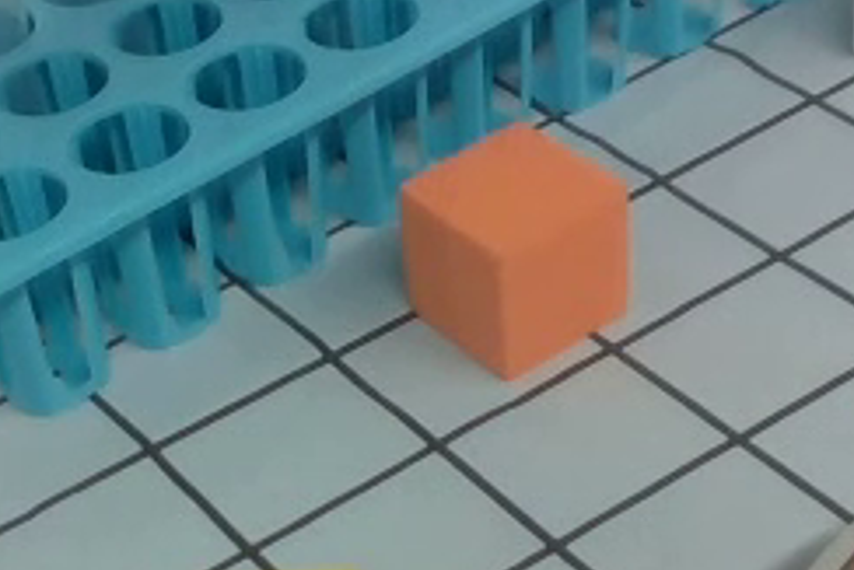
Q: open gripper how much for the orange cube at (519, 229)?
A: 5.5 cm.
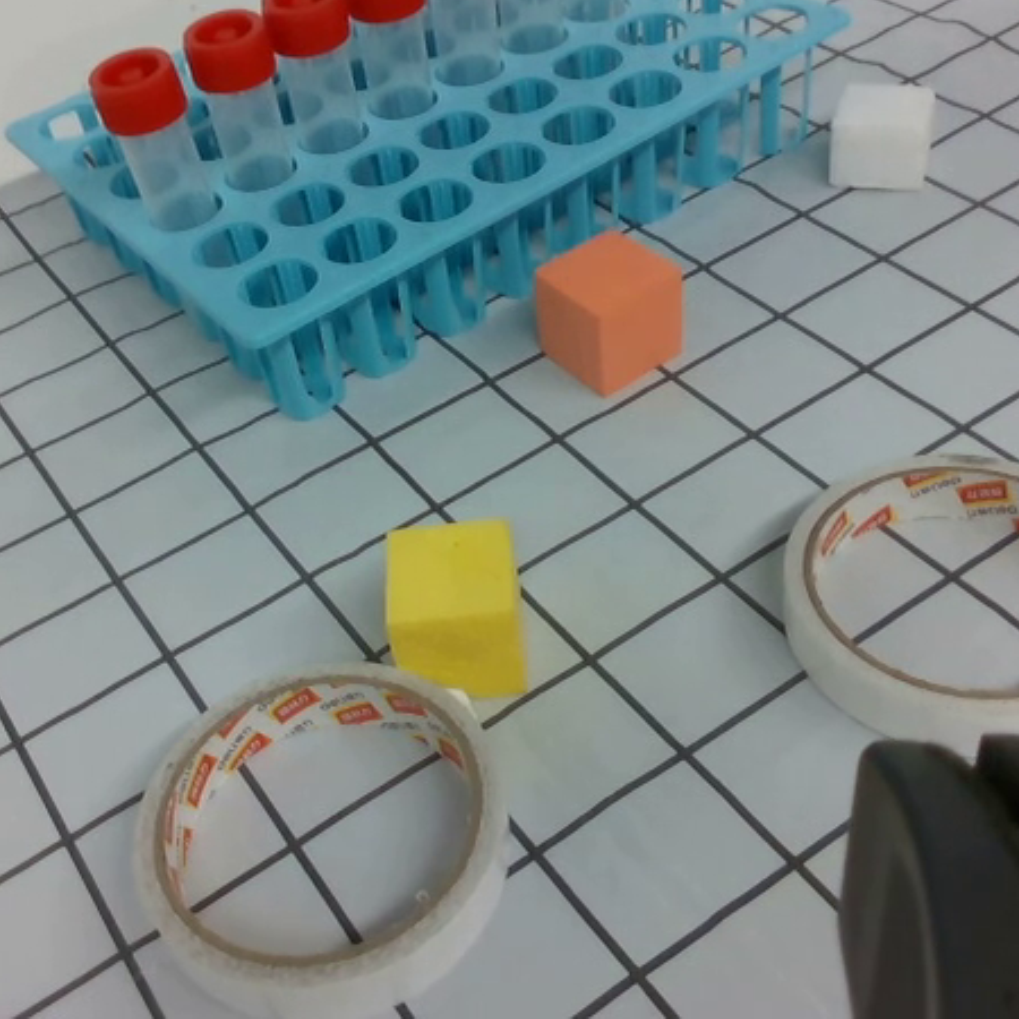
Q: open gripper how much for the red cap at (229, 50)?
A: 2.8 cm.
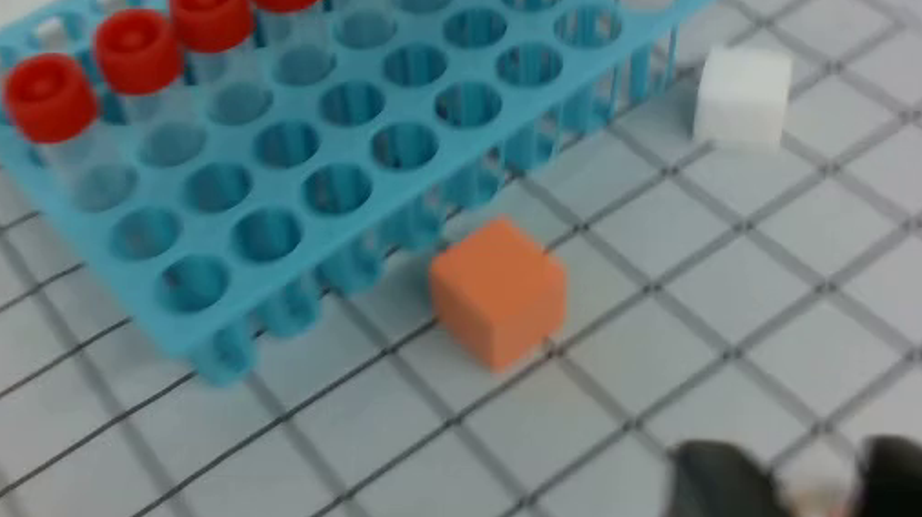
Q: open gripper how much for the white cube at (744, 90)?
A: 3.4 cm.
